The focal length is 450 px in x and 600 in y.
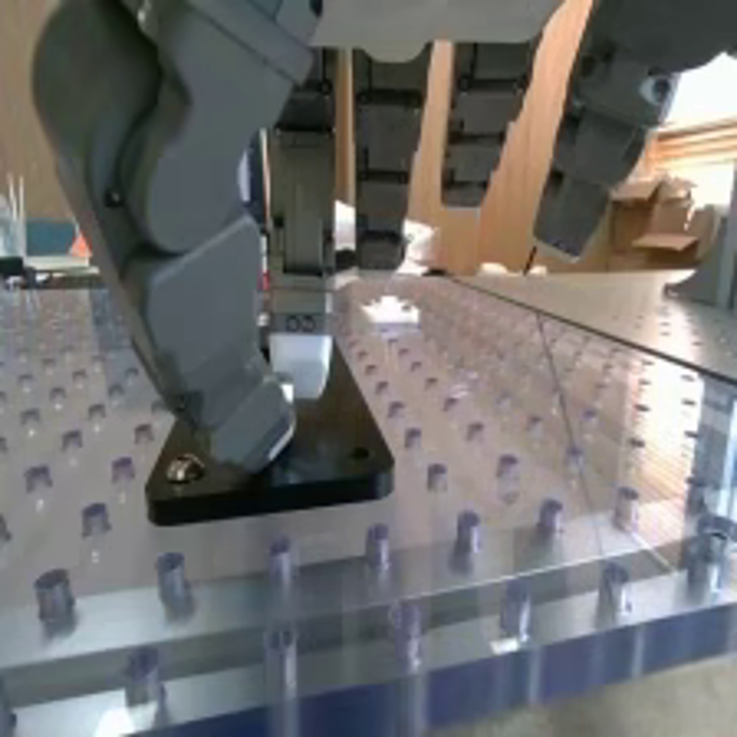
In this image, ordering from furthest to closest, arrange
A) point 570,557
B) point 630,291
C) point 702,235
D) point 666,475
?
point 702,235 > point 630,291 > point 666,475 > point 570,557

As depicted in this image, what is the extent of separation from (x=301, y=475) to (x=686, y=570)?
9.6cm

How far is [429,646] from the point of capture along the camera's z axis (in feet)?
0.285

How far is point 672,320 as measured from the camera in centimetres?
35.0

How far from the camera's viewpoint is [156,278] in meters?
0.068

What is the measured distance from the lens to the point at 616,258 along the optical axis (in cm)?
312.3

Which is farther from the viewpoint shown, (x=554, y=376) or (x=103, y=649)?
(x=554, y=376)

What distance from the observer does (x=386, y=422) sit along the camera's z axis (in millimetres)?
177

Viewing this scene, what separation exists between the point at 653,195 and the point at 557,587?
11.246ft

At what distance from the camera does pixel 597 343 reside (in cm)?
28.3

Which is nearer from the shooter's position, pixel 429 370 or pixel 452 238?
pixel 429 370

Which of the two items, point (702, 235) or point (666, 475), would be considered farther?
point (702, 235)

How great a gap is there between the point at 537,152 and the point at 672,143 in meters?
0.946

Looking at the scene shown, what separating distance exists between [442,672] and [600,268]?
11.635 feet

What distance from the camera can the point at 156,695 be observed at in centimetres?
7.9

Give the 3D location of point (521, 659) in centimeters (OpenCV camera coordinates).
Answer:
(2.8, 4.2, 8.6)

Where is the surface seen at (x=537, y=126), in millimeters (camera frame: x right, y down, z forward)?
(1068, -1176, 2910)

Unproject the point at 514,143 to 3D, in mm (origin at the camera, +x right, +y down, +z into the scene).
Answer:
(910, -1084, 2884)

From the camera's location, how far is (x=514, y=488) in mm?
135

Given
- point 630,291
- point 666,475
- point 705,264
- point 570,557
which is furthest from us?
point 630,291

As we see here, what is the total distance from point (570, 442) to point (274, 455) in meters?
0.104

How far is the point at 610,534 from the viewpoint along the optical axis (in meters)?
0.115

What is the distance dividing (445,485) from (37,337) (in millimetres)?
299
